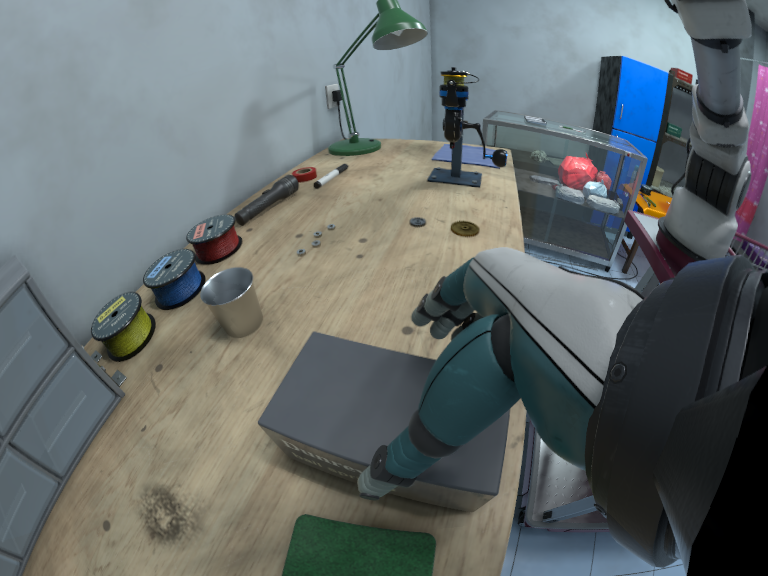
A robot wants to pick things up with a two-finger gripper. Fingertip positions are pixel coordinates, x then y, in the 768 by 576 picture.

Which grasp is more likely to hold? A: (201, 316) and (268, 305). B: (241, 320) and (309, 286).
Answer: A

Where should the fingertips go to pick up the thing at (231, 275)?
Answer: [[203, 321], [267, 288]]

